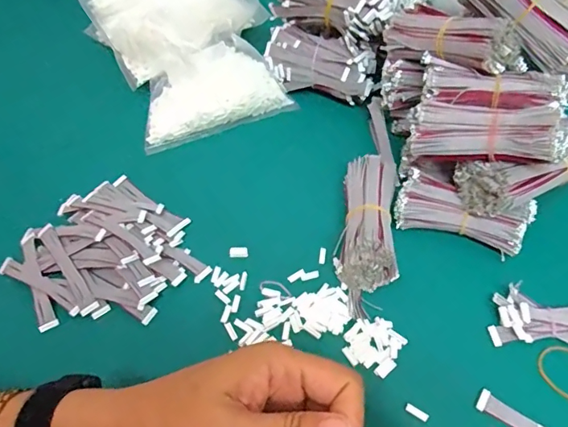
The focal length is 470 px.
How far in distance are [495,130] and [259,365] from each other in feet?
0.722

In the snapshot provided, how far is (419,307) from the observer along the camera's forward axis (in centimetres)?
33.6

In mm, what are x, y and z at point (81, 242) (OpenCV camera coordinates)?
(-161, 23, 370)

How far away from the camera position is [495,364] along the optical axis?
312 millimetres

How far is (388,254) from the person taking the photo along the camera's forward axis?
0.329 m

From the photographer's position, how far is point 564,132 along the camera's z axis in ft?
1.047

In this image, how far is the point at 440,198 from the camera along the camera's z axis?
35.7 centimetres

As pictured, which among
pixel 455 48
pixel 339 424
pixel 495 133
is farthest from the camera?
pixel 455 48

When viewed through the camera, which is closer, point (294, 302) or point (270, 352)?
point (270, 352)

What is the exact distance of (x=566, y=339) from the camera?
311 millimetres

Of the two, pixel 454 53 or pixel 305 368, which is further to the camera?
pixel 454 53

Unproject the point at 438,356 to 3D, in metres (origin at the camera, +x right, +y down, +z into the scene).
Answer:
(0.105, 0.097, 0.317)

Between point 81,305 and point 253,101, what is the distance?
9.56 inches

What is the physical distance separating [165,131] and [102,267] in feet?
0.509

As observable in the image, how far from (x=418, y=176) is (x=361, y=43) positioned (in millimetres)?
158

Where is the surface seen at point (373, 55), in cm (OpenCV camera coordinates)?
(8.9, -15.7, 46.2)

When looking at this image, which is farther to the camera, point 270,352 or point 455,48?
point 455,48

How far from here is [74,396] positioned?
23.4cm

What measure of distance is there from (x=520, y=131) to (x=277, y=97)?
240 millimetres

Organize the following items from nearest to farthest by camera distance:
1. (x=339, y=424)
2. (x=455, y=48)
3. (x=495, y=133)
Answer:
1. (x=339, y=424)
2. (x=495, y=133)
3. (x=455, y=48)

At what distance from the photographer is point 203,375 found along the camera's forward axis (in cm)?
21.9

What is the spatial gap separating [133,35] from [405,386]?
1.283 ft

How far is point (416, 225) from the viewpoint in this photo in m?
0.367
